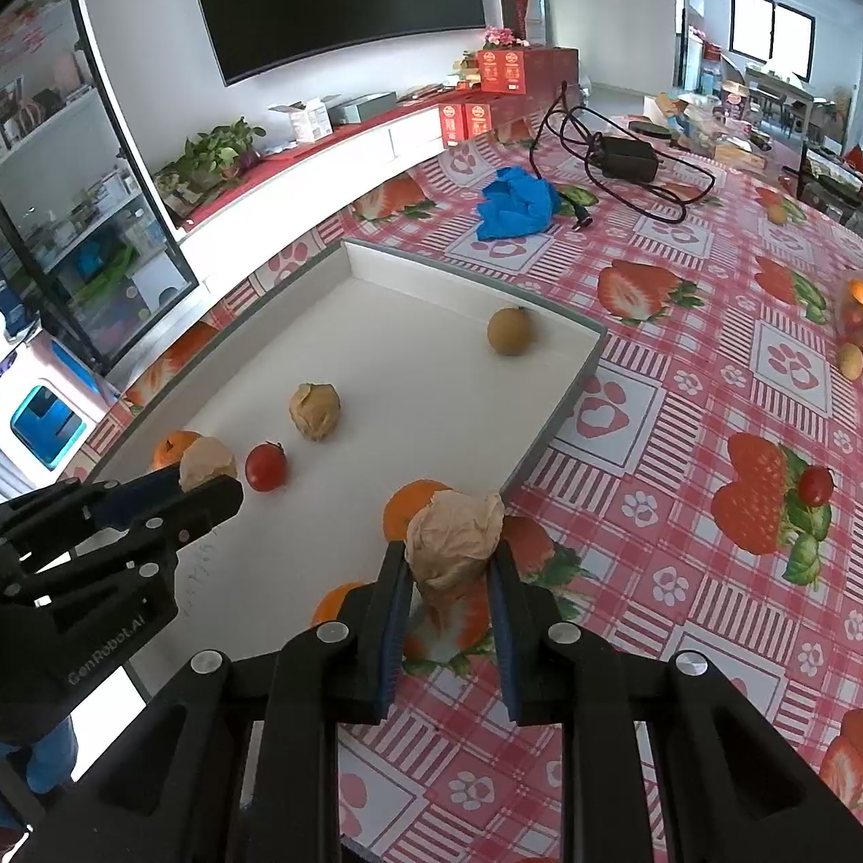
To reach the small red fruit located at x=267, y=463, the small yellow round fruit located at x=511, y=326 would have to move horizontally in the image, toward the left.
Looking at the image, the small yellow round fruit located at x=511, y=326 is positioned relative to the small red fruit located at x=267, y=463 in this vertical direction: up.
